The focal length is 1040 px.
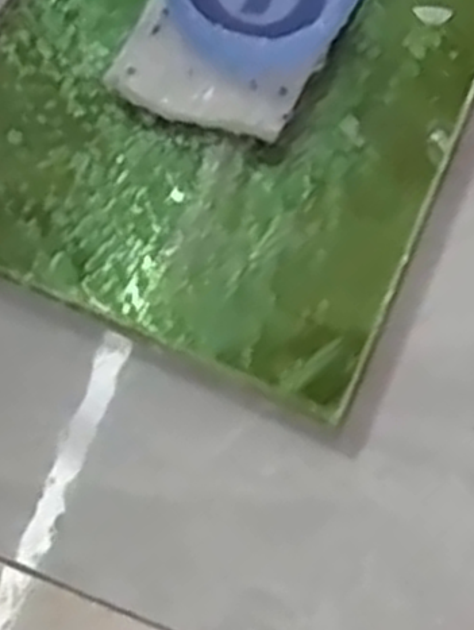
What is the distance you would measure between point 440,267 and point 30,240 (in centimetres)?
5.6

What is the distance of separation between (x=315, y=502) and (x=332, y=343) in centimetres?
2.1

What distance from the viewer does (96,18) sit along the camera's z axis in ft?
0.482

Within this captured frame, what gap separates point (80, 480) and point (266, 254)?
0.129ft

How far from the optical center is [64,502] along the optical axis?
13.7 cm

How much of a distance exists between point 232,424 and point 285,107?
0.044 metres

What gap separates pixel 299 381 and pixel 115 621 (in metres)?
0.039

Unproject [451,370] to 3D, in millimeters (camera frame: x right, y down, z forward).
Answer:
(29, 8, 142)

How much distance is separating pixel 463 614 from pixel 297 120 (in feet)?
0.230

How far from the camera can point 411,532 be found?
137mm

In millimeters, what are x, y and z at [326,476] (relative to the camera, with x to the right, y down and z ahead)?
(12, 22, 138)

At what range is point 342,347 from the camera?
5.50 inches

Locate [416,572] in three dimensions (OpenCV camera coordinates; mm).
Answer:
(24, 34, 136)

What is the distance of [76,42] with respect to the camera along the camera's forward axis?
14.6cm

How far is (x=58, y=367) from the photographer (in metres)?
0.141

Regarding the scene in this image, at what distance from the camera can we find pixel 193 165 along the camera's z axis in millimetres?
143

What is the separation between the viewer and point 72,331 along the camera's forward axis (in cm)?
14.2

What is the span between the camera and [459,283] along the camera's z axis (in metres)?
0.144
